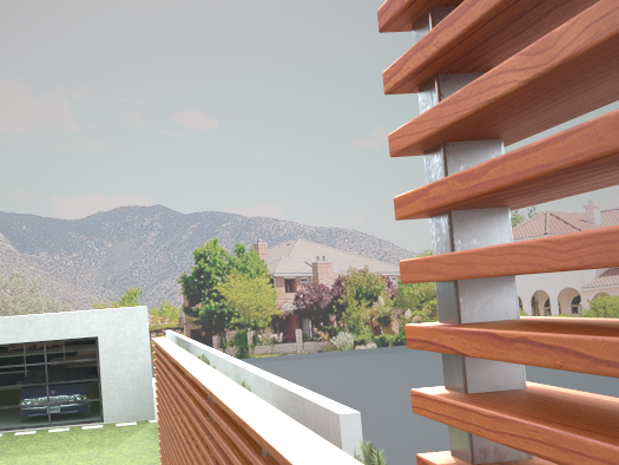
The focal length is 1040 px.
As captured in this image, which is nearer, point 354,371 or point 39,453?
point 39,453

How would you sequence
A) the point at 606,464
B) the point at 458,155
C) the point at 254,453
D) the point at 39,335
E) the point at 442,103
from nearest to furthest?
the point at 606,464, the point at 442,103, the point at 458,155, the point at 254,453, the point at 39,335

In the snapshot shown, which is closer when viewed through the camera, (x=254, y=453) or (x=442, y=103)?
(x=442, y=103)

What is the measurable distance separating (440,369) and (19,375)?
757 inches

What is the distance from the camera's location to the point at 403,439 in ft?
74.5

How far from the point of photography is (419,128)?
128cm

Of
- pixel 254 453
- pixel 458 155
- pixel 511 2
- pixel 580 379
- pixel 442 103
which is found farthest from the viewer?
pixel 580 379

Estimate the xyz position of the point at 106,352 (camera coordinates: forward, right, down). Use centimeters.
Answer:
(2544, -501, 296)

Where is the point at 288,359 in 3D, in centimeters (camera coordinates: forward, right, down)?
(5297, -111, 643)

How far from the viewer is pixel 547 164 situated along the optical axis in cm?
93

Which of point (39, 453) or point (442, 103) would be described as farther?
point (39, 453)

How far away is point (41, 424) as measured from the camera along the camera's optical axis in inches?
991

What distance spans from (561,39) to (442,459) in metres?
0.64

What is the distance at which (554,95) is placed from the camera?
104 cm

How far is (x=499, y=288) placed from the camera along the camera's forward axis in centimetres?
132

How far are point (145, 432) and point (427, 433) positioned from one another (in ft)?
20.4

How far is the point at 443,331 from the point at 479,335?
4.8 inches

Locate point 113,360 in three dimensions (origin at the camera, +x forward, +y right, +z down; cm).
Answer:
(2546, -484, 317)

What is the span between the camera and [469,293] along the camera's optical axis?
131 centimetres

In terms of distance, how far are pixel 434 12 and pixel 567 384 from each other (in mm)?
31759

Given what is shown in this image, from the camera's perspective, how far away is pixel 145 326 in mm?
25652

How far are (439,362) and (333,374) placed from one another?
4.94 meters

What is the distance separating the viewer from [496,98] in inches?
40.7
